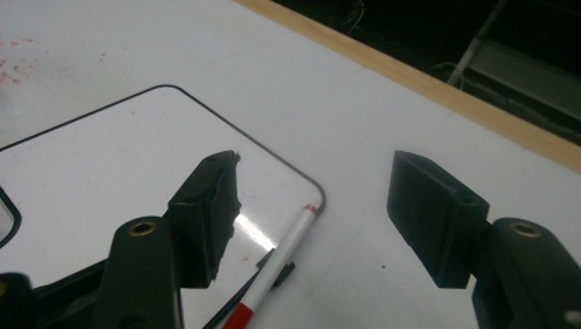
- checking depth order, the whiteboard seen at (103,158) or the marker seen at (288,247) nearer the camera?
- the marker
- Which lies at a shorter distance from the camera: the spot at pixel (456,132) or the spot at pixel (392,315)?
- the spot at pixel (392,315)
- Is the spot at pixel (547,118) in front of the spot at pixel (266,87), as seen from the camera? Reply YES or NO.
- NO
- Can you estimate how far the marker seen at (288,247) is from the whiteboard seen at (103,158)?
- approximately 15.6 cm
- So how far away from us is the spot at pixel (267,277) in this picture?
- approximately 17.4 cm
- Estimate the distance between the camera and the spot at pixel (311,198).
- approximately 22.6 cm
